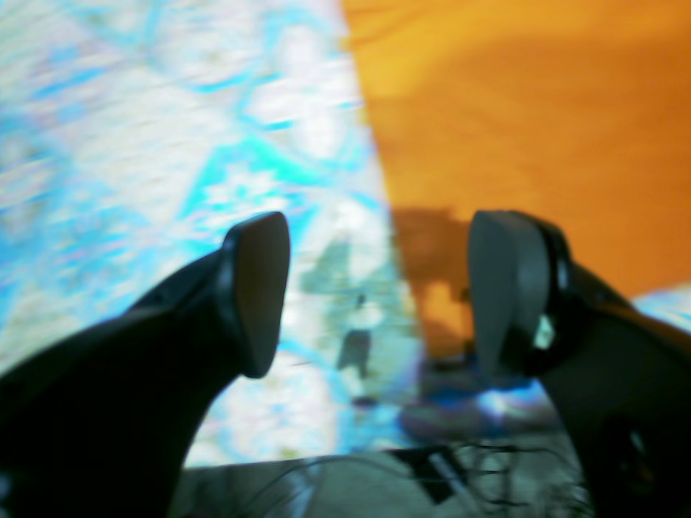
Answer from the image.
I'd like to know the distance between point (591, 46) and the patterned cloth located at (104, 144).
326 mm

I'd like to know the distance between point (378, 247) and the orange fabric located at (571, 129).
123 mm

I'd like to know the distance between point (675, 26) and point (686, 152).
65 mm

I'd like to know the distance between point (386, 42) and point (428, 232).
122 mm

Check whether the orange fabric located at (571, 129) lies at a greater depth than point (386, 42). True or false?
False

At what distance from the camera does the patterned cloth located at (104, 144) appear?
307 mm

